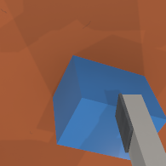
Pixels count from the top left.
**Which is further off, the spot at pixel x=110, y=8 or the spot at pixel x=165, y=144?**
the spot at pixel x=165, y=144

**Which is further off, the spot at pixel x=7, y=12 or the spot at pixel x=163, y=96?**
the spot at pixel x=163, y=96

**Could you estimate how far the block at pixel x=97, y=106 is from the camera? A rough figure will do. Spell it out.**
seven inches

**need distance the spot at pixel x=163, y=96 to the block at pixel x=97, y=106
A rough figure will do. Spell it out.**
three inches

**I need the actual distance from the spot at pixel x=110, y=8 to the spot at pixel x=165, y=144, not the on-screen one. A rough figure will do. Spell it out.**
five inches

